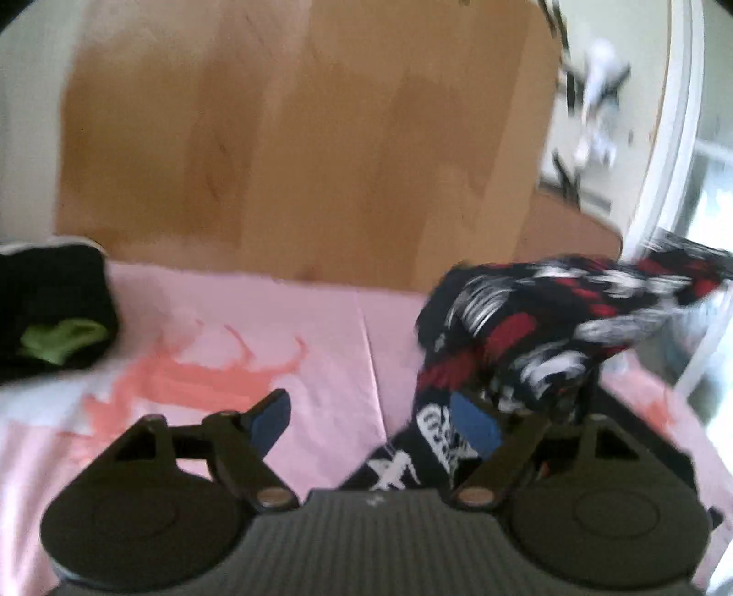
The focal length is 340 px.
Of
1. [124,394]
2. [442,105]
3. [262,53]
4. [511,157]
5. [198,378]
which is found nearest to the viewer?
[124,394]

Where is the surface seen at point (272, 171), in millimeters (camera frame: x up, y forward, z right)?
(187, 411, -135)

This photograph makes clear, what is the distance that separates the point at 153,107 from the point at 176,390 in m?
0.374

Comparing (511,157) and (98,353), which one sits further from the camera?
(511,157)

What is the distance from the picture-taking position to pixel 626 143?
535 millimetres

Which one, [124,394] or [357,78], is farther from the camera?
[357,78]

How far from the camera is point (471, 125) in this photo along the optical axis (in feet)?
1.468

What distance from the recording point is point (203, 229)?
41.5cm

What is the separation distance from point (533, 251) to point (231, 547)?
64.3 cm

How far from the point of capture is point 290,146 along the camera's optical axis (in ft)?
1.319

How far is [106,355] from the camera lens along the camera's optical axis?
226 millimetres

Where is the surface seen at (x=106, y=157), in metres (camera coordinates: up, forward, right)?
(0.215, 0.325, -0.371)

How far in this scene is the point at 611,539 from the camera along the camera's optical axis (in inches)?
1.50

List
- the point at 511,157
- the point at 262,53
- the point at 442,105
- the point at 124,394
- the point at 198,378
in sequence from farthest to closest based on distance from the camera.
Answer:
1. the point at 511,157
2. the point at 442,105
3. the point at 262,53
4. the point at 198,378
5. the point at 124,394

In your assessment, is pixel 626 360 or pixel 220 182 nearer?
pixel 220 182

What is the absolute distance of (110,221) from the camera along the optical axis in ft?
1.194

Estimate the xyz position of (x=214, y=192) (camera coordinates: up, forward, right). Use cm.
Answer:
(16.1, 40.0, -21.4)

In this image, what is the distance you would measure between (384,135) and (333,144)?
72 mm

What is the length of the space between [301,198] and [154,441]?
0.410m

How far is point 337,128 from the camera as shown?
0.407 meters

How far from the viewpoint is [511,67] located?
0.414 m

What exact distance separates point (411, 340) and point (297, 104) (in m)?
0.338

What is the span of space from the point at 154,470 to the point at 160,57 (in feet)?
1.644
